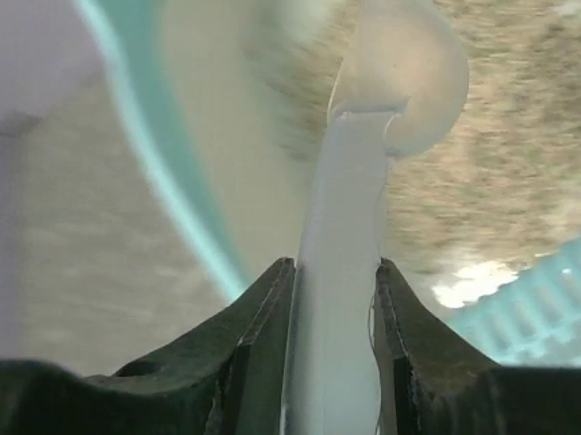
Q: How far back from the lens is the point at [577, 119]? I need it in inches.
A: Roughly 12.4 in.
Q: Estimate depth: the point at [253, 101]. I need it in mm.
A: I'd estimate 498 mm.
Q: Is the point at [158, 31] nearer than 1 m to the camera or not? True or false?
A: True
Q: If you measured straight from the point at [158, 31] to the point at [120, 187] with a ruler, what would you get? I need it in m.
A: ~0.252 m
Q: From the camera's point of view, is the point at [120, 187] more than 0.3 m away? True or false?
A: True
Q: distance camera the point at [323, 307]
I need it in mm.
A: About 133 mm from the camera.
